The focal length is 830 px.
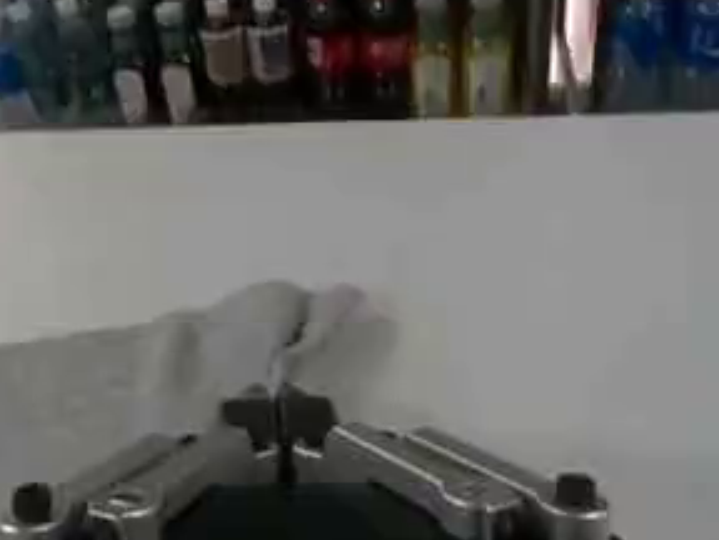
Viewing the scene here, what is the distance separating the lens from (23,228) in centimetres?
31.2

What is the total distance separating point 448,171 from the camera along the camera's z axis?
0.32 metres

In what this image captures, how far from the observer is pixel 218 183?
32.5 centimetres

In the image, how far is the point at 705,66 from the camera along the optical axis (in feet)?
3.47

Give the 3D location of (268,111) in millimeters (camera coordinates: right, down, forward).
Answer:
(-133, -227, 1171)

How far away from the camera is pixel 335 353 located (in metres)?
0.25

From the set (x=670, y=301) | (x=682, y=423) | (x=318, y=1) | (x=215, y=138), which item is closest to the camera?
(x=682, y=423)

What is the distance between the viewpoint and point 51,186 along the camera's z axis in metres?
0.34

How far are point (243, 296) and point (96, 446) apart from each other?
0.07 meters

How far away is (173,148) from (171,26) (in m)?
0.84

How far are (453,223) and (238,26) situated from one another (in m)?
0.89

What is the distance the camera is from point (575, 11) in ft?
3.10

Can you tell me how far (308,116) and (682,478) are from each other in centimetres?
101.0

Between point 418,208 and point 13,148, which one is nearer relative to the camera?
point 418,208

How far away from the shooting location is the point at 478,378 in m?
0.23

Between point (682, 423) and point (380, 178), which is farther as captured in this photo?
point (380, 178)

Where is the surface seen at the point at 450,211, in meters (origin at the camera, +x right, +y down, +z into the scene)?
(0.031, -0.021, 0.299)
